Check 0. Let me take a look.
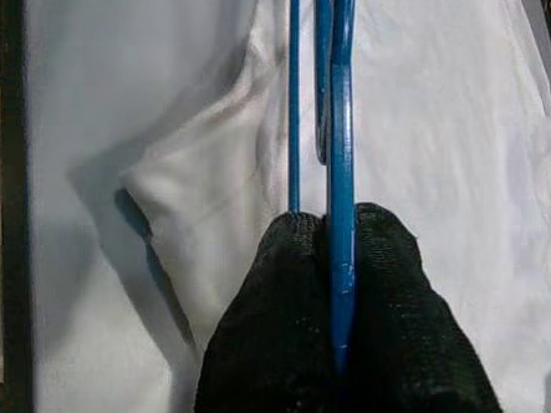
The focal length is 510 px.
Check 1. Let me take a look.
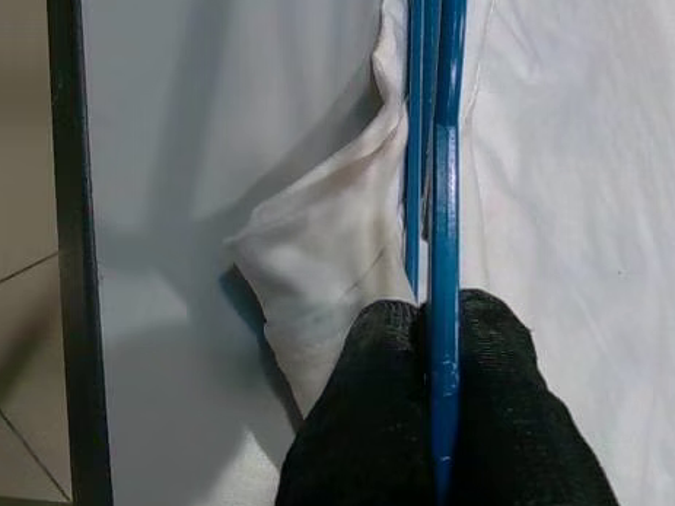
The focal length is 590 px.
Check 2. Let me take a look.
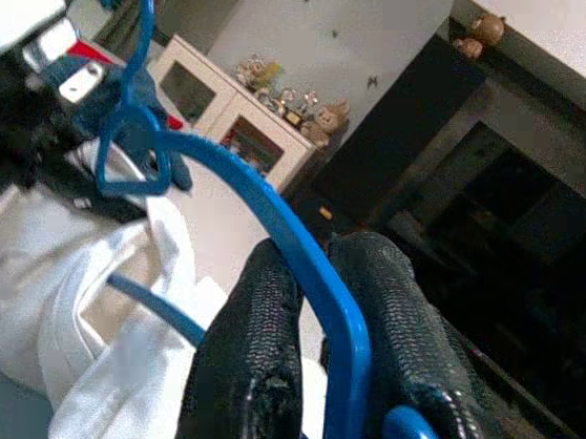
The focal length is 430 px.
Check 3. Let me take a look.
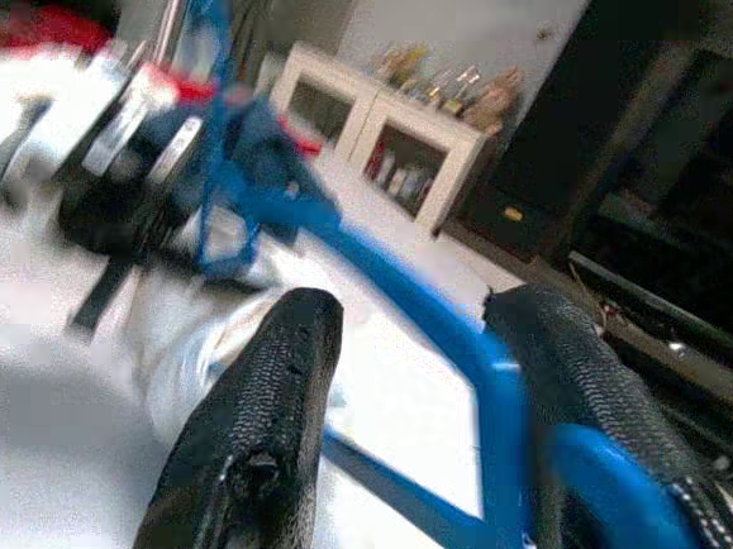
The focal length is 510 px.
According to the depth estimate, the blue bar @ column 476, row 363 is 75 mm from the camera.
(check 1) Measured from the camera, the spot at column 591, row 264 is 247 mm away.
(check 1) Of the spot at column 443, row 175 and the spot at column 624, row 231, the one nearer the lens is the spot at column 443, row 175.
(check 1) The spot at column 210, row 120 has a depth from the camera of 145 mm.
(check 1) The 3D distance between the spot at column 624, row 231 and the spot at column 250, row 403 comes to 224 mm.
